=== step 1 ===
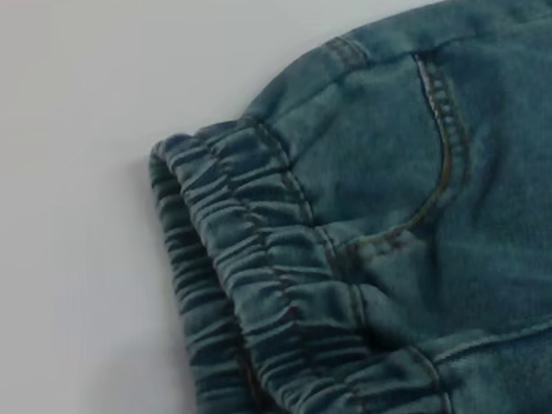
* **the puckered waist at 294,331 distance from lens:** 259 millimetres
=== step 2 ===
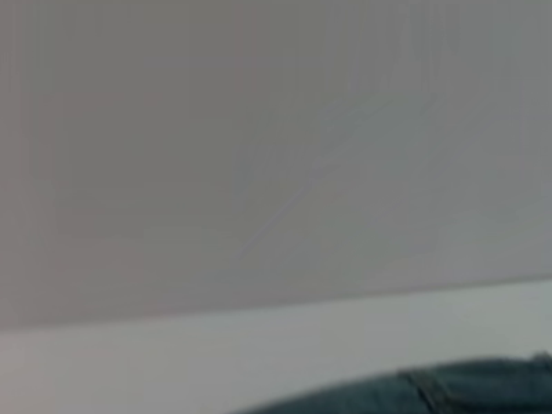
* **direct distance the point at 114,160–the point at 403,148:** 203 millimetres
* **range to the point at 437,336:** 540 millimetres
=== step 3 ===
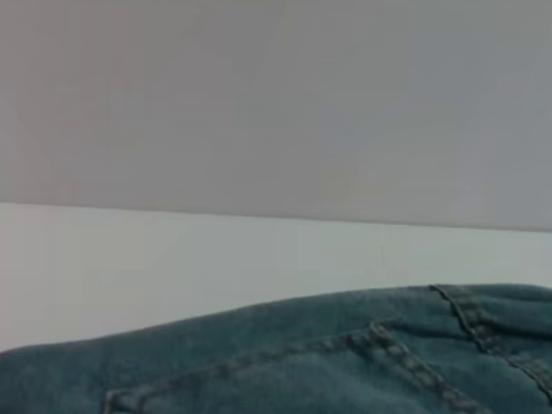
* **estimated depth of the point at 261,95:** 495 millimetres
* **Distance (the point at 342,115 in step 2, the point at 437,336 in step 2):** 156 millimetres
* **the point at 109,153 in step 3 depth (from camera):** 462 millimetres
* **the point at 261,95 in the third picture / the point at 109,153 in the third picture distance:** 95 millimetres
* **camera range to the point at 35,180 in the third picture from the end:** 306 millimetres
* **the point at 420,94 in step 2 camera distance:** 571 millimetres
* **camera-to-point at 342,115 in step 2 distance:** 546 millimetres
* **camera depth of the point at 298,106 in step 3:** 510 millimetres
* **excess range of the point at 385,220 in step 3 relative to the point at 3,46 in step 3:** 165 millimetres
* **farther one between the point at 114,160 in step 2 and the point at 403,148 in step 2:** the point at 403,148 in step 2
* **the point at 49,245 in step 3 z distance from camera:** 401 millimetres
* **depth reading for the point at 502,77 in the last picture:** 578 millimetres
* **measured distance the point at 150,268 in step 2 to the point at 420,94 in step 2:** 216 millimetres
